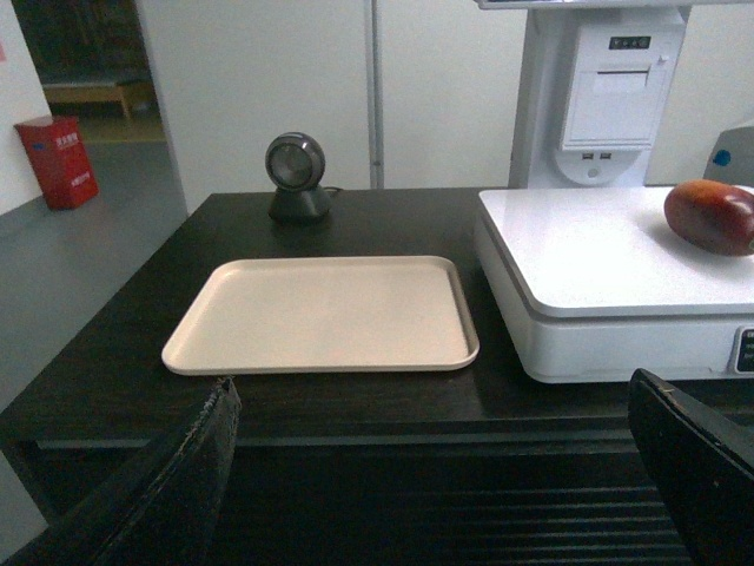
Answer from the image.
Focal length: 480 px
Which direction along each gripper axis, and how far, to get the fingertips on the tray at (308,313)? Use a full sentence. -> In the gripper's own frame, the offset from the fingertips to the tray at (308,313) is 3.8 inches to the left, 8.5 inches down and 14.4 inches forward.
